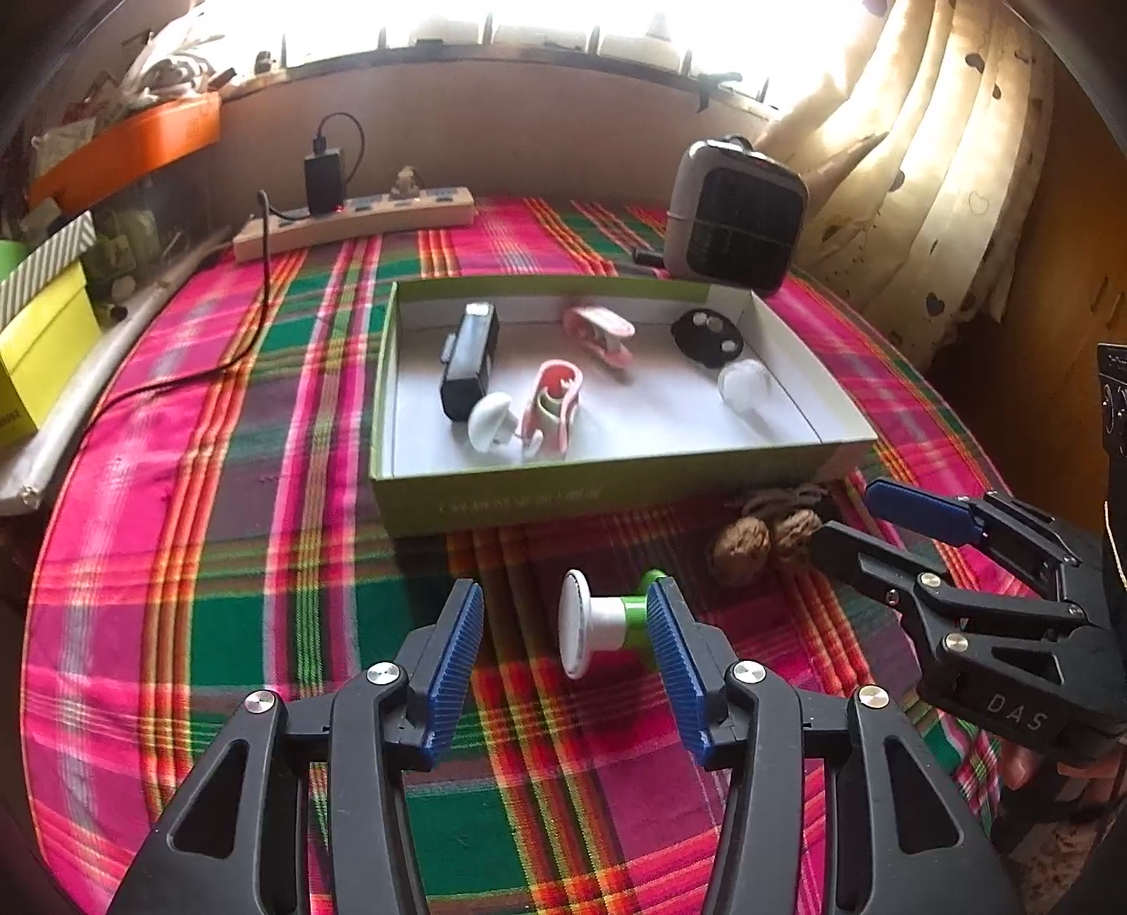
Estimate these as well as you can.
Judging by the photo, is the pink-and-green plaid cloth at (217, 557) more to the left or more to the right than the green-sided box at (655, 433)? left
In this photo, which way must the pink clip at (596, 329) travel vertically to reach the pink-and-green plaid cloth at (217, 557): up or down? down
width of the pink clip less than 0.01 m? Return a boolean. false
If the robot picked up the pink-and-green plaid cloth at (217, 557), would it need to carry it left or right to reach the beige power strip? right
